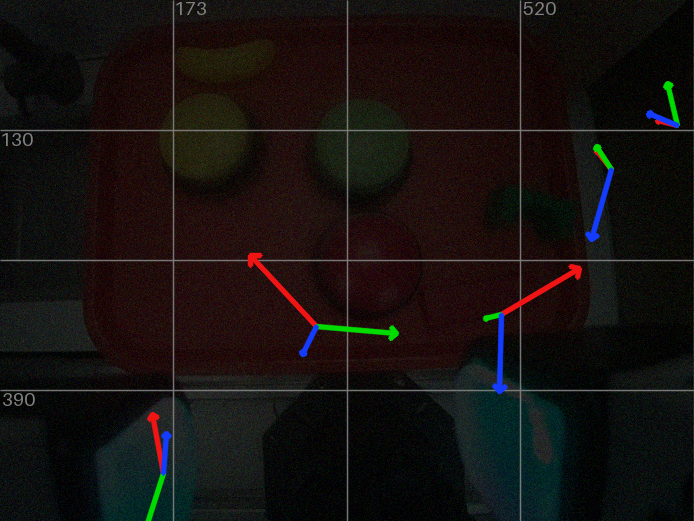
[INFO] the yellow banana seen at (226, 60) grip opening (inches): 1
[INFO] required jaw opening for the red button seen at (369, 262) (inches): 3
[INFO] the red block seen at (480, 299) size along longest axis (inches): 4
